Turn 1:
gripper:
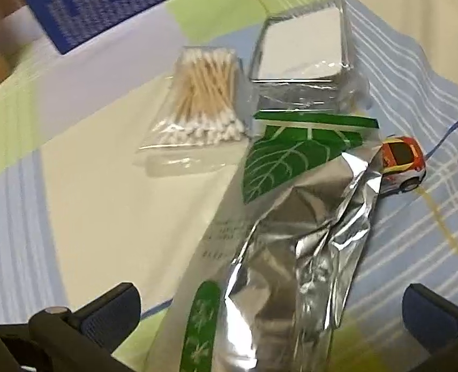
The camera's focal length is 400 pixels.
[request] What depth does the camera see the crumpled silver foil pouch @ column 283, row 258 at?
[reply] 0.174 m
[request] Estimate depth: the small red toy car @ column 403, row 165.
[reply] 0.201 m
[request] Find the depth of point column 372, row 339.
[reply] 0.176 m
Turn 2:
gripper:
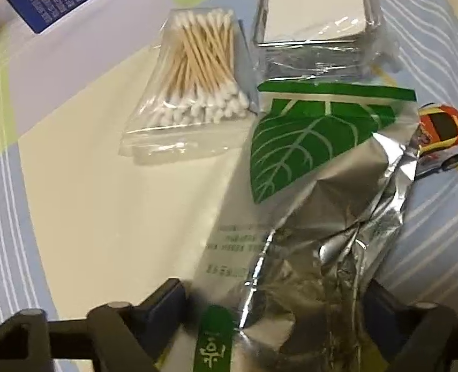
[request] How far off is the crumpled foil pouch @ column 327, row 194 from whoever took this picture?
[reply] 0.139 m
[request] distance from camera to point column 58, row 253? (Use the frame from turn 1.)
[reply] 0.241 m
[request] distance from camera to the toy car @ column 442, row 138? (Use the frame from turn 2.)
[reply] 0.160 m
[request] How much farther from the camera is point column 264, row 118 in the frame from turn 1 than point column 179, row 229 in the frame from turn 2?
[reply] 0.040 m
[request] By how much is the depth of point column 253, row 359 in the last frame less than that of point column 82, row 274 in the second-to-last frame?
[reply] 0.107 m
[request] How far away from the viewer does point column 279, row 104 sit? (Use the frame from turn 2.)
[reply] 0.176 m
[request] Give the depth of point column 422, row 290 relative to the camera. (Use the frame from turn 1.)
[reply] 0.120 m
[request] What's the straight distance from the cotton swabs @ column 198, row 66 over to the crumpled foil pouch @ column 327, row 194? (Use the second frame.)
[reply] 0.113 m
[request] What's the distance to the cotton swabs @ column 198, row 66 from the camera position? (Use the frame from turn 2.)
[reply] 0.212 m
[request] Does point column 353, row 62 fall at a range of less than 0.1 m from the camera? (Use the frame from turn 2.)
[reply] No
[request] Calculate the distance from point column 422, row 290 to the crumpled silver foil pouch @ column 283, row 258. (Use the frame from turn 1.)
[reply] 0.067 m
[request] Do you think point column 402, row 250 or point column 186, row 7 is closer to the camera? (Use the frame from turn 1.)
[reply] Point column 402, row 250
